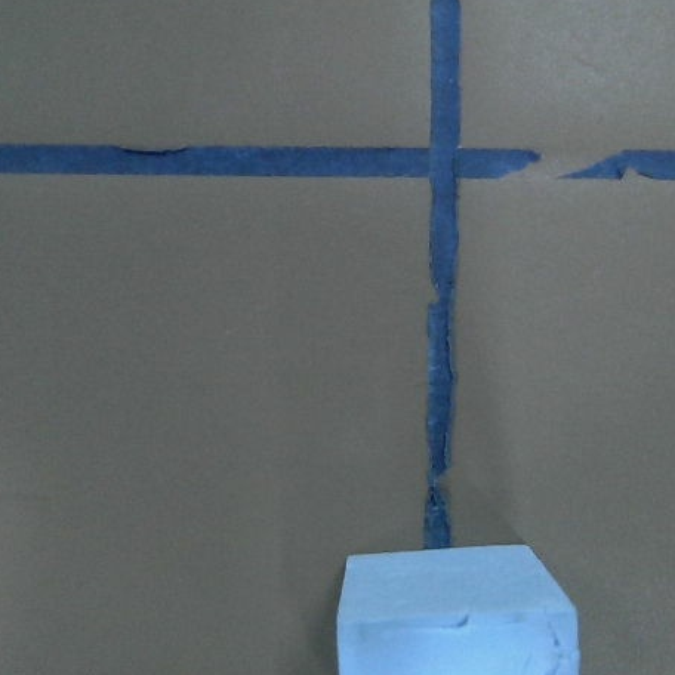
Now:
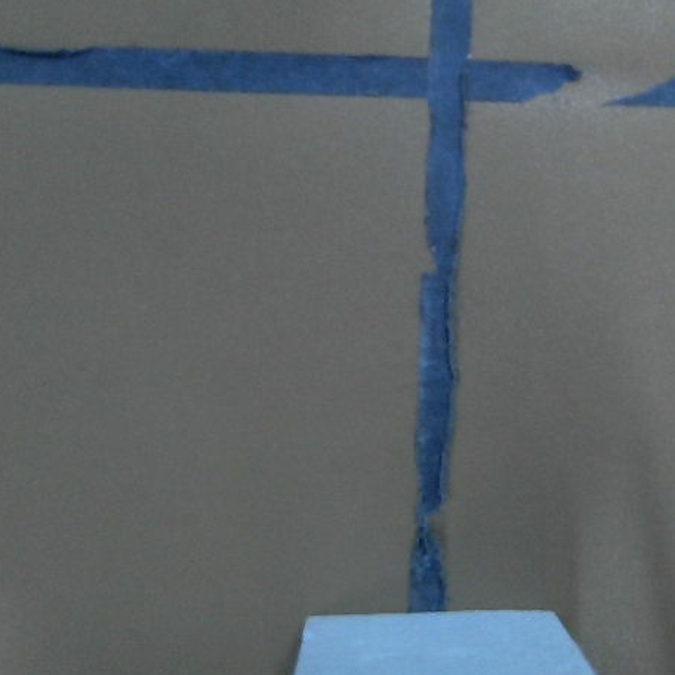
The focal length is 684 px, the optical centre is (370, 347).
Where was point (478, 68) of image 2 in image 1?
[466, 154]
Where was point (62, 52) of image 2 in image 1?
[166, 150]
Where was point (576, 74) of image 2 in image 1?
[537, 157]
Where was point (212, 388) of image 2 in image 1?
[279, 390]
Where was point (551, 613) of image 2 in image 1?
[526, 546]
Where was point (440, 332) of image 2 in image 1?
[442, 345]
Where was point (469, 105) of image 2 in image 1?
[460, 181]
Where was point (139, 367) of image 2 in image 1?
[227, 376]
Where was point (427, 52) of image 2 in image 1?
[428, 144]
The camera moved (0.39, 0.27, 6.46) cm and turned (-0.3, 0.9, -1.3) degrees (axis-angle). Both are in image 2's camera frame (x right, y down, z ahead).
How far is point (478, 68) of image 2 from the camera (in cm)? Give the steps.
Match in image 1: (466, 154)
Lens distortion: small
Without the rotation = (466, 154) rotated by (0.3, -0.9, 1.3) degrees = (460, 153)
Parallax in y = 153 - 68 = 85 px
Pixels from centre = 153 - 347 = -194 px
Depth = (focal length · move down - pixels from centre · move ahead) / parallax = (684 · 0.27 - (-194) · 6.46) / 85 = (184.68 - (-1253.24)) / 85 = 1437.92 / 85 = 16.9 cm
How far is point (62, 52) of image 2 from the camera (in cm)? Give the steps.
Match in image 1: (166, 150)
Lens distortion: small
Without the rotation = (166, 150) rotated by (0.3, -0.9, 1.3) degrees = (159, 140)
Parallax in x = 159 - 62 = 97 px
Pixels from centre = 159 - 370 = -211 px
Depth = (focal length · move right - pixels from centre · move ahead) / parallax = (684 · 0.39 - (-211) · 6.46) / 97 = (266.76 - (-1363.06)) / 97 = 1629.82 / 97 = 16.8 cm
